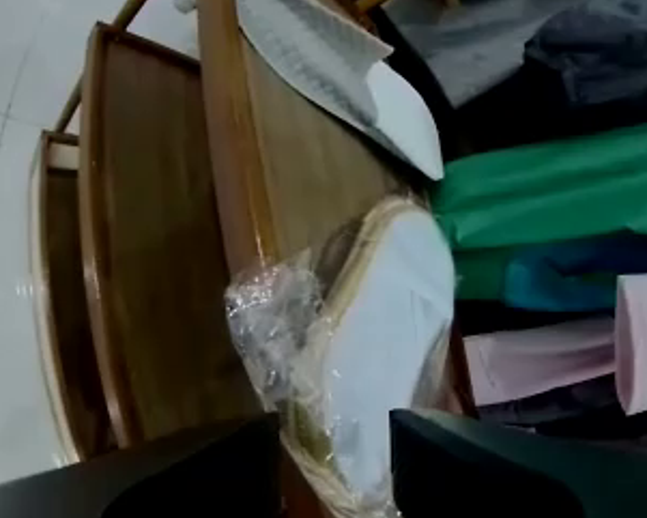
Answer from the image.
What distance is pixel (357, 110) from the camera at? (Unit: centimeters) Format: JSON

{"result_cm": 25.2}

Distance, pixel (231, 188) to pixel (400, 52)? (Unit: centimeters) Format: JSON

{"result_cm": 46.6}

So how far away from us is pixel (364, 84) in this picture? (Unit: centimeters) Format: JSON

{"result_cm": 25.8}

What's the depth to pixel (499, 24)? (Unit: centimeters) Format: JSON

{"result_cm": 37.5}

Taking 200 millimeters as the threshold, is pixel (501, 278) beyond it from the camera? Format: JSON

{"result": true}

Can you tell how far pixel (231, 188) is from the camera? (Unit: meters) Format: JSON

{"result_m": 0.146}

